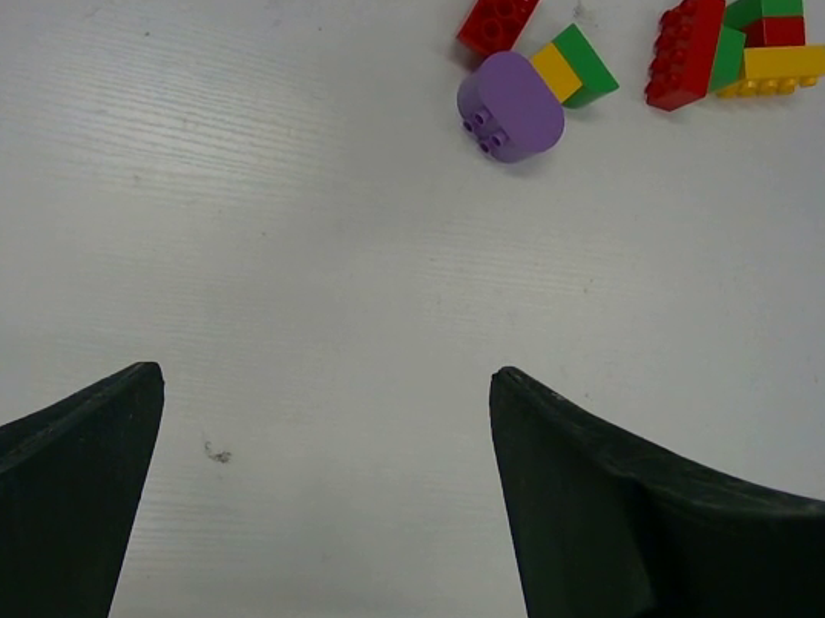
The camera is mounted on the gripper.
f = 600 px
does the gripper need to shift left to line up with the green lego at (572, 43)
No
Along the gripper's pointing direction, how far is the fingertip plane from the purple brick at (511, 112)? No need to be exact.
Estimated 22 cm.
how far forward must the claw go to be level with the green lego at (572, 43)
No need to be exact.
26 cm.
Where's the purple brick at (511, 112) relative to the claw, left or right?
Right, I think.
